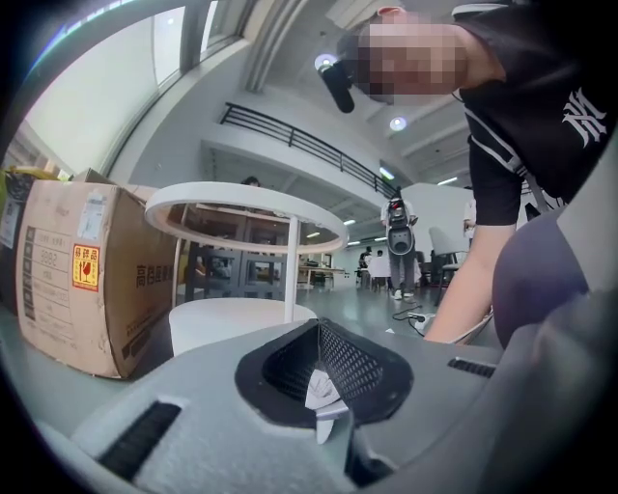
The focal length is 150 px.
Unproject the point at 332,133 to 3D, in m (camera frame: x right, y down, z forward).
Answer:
(0.566, -3.493, 3.769)

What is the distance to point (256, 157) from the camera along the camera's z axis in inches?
97.56

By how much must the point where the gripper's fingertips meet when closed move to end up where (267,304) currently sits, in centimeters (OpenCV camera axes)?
(-20.4, 18.8, 47.4)

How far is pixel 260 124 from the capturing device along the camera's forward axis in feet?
8.351

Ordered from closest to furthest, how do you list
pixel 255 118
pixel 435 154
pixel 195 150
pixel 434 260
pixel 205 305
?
1. pixel 205 305
2. pixel 195 150
3. pixel 255 118
4. pixel 434 260
5. pixel 435 154

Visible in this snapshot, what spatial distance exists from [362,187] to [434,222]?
270.6cm

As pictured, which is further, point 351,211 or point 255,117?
point 351,211

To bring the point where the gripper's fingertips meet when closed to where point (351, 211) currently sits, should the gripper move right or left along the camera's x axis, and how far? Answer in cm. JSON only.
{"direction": "right", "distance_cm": 136.8}

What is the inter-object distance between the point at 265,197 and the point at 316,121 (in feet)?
16.099

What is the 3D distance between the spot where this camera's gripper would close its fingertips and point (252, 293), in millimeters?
1172

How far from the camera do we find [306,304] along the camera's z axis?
1.586 metres

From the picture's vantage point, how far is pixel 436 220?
3.878 meters

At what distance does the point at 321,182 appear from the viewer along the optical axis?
3.283 m

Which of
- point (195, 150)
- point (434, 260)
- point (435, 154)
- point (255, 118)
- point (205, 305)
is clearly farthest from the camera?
point (435, 154)

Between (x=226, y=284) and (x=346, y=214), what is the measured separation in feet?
16.429

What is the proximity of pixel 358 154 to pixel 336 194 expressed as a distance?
1777 millimetres

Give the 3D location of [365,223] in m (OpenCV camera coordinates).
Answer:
(2.136, -1.023, 5.839)

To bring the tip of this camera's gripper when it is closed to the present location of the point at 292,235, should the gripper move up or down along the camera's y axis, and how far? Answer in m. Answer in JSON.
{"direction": "up", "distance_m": 0.071}

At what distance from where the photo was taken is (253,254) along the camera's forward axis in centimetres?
113.3

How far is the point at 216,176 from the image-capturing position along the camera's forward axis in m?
3.399

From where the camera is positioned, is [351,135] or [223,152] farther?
[351,135]

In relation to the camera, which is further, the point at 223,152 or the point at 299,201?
the point at 223,152

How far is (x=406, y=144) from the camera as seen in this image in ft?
17.276

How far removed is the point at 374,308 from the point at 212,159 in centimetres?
431.3

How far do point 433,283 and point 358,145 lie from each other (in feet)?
15.887

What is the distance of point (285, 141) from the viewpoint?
2.890 meters

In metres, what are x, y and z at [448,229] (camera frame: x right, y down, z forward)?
(4.114, -0.577, 3.524)
